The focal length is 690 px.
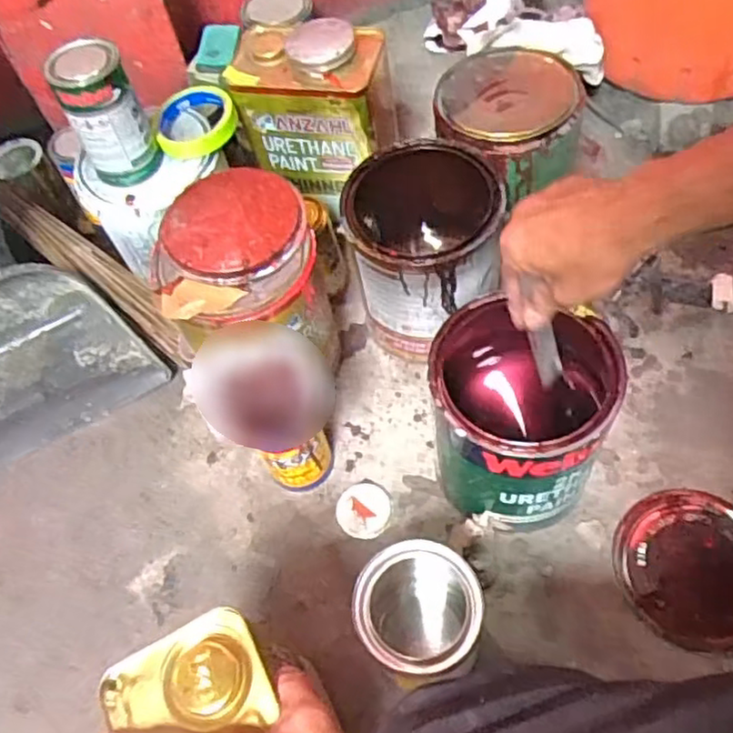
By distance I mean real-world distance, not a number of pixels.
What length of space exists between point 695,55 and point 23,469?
0.935m

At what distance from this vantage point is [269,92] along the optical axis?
716mm

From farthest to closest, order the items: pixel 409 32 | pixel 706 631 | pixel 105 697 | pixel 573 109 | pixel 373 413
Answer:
pixel 409 32
pixel 373 413
pixel 573 109
pixel 706 631
pixel 105 697

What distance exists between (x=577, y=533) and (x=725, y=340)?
11.41 inches

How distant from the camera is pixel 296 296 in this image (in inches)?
25.44

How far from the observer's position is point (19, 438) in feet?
2.557

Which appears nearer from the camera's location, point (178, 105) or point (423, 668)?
point (423, 668)

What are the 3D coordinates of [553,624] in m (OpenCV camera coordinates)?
(0.180, 0.248, 0.661)

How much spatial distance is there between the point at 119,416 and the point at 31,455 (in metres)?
0.104

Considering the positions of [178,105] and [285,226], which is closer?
[285,226]

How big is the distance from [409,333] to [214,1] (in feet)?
1.896

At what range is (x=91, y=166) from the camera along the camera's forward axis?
2.306ft

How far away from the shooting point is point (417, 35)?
3.525ft

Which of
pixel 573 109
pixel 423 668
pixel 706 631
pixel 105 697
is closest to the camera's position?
pixel 105 697

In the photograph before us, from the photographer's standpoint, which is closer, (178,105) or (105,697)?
(105,697)

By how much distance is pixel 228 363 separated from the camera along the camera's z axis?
0.637 meters

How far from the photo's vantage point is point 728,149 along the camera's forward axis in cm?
37.6

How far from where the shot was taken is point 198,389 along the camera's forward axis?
63.2 cm

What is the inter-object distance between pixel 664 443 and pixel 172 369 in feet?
1.852

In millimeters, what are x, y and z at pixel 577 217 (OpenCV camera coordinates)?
(143, -101, 465)

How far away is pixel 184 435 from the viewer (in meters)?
0.778

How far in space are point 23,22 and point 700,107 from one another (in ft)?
2.740

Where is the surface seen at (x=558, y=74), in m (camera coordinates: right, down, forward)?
(0.207, -0.314, 0.738)
